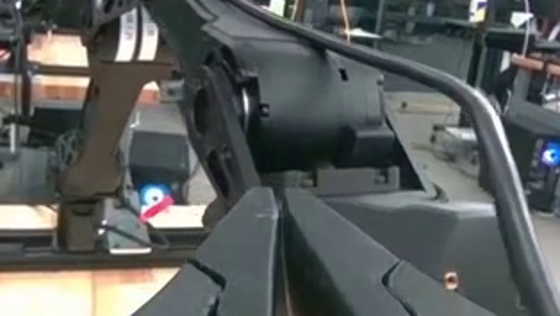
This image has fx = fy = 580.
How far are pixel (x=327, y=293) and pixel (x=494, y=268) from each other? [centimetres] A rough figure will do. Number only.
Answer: 11
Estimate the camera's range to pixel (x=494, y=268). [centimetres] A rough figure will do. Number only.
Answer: 17
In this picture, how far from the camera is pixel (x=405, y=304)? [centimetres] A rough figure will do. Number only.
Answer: 7
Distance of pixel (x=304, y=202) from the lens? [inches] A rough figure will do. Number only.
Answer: 4
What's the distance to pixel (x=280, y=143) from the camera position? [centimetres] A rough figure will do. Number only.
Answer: 22
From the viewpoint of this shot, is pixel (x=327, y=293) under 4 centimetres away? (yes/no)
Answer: no
